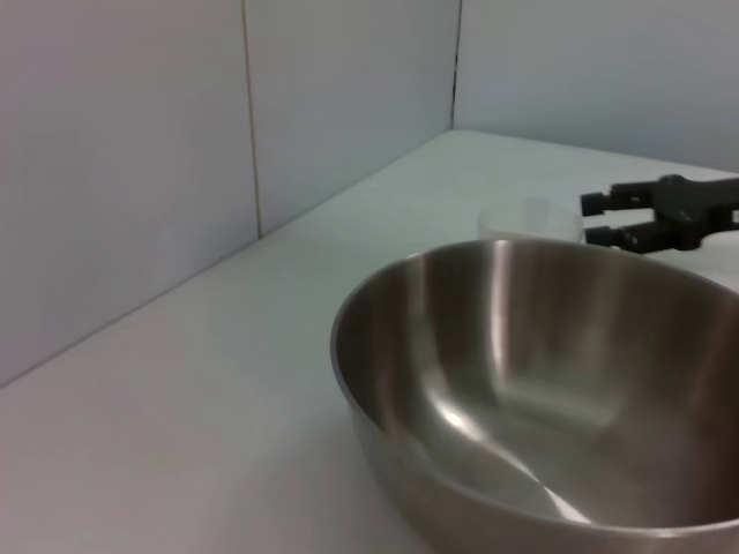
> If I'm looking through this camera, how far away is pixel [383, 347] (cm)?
38.2 cm
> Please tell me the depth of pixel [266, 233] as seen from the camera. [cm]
63.7 cm
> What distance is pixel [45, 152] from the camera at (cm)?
42.5 cm
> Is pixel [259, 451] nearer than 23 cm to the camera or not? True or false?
false
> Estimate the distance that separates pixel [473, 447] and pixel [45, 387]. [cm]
26.7 cm
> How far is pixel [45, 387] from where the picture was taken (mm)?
445 mm
